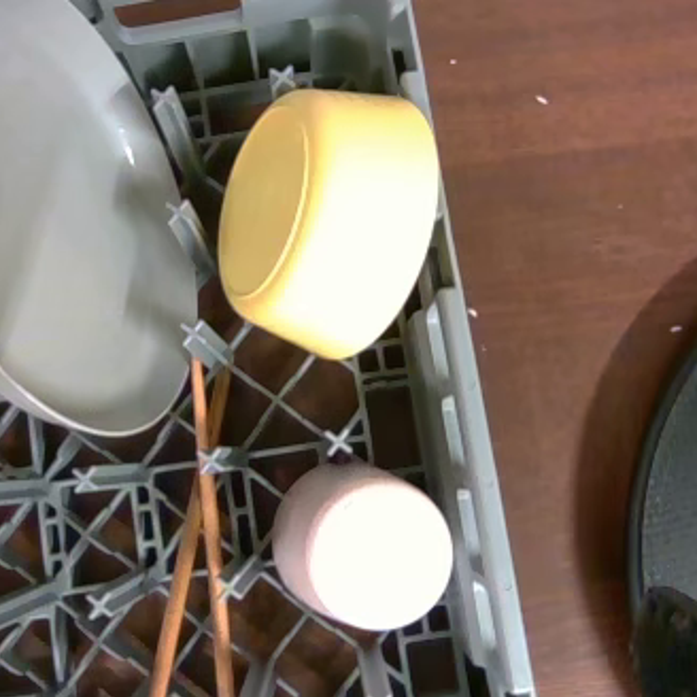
Relative to the gripper, how far over to the left or right is the yellow bowl at (334, 213), in centimetres? Tell me briefly.
1.2 cm to the right.
Would the yellow bowl at (334, 213) remain out ahead of the end effector after it moves 9.2 cm forward?
Yes
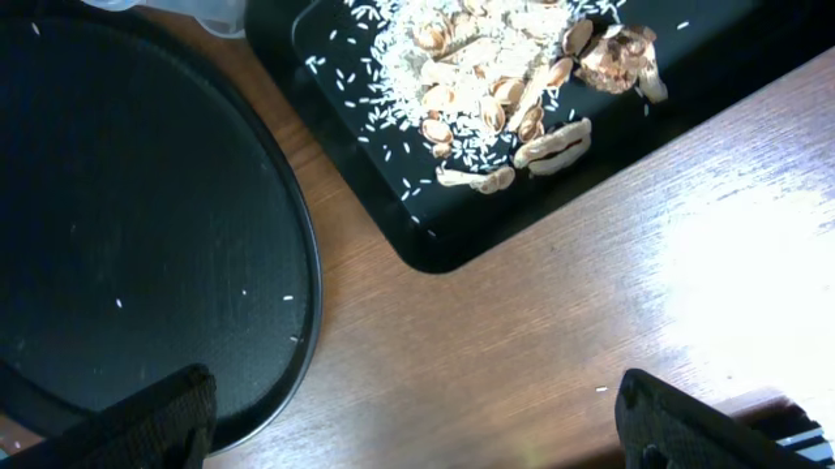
Relative to the gripper, how far over to the left or right is the flat black tray at (390, 170), in centimetres? Tell me briefly.
1.6 cm to the left.
Would the flat black tray at (390, 170) remain out ahead of the end effector after it moves 10 cm forward?
Yes
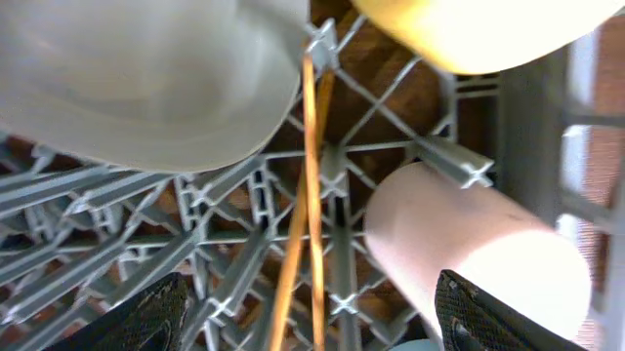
Relative to the gripper, how far over to the left or right is the yellow bowl at (469, 28), in centimetres? Tell me briefly.
4.9 cm to the right.
